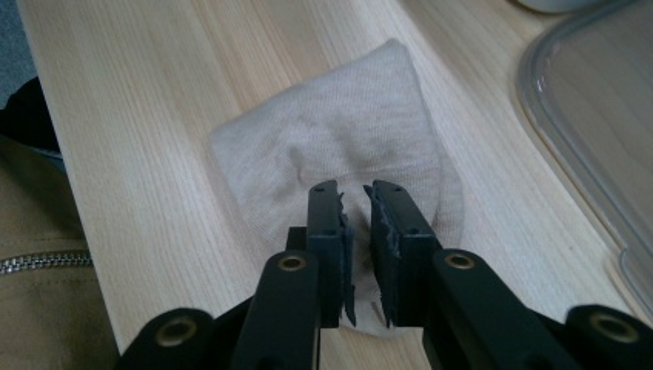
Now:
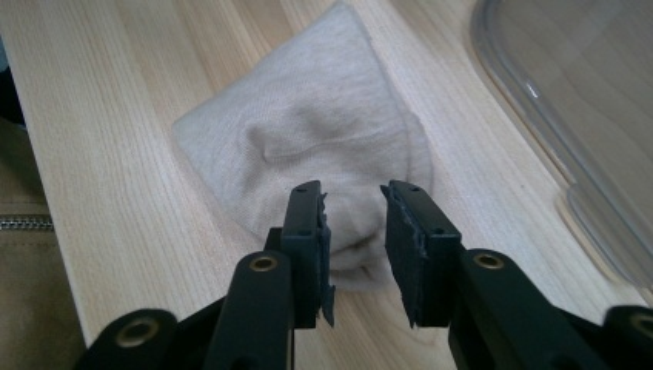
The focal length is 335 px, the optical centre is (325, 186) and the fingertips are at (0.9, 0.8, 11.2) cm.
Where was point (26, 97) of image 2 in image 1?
[59, 116]
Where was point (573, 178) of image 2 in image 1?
[624, 242]
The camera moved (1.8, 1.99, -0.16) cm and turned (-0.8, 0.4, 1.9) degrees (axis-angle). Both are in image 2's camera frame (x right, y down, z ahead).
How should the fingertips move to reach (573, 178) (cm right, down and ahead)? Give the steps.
Same point in image 1: (624, 242)
Lens distortion: small
Corrected for the turn = (624, 242) rotated by (0.8, -0.4, -1.9) degrees = (621, 227)
Disparity in y = 227 − 178 = 49 px
Pixels from centre = 227 − 186 = 41 px
Depth = (focal length × move down − pixels from centre × move ahead) / disparity = (335 × 1.99 − 41 × (-0.16)) / 49 = (666.65 − (-6.56)) / 49 = 673.21 / 49 = 13.7 cm
Right of the camera = (x − centre x) × depth / focal length = (573 − 325) × 13.7 / 335 = 10.1 cm
Down from the camera = (y − centre y) × depth / focal length = (178 − 186) × 13.7 / 335 = -0.3 cm
From the fingertips = (right, down, depth) − fingertips = (10.1, -0.3, 13.7) − (0.9, 0.8, 11.2) = (9.2, -1.1, 2.5) cm
Would the fingertips close on that exact spot? no
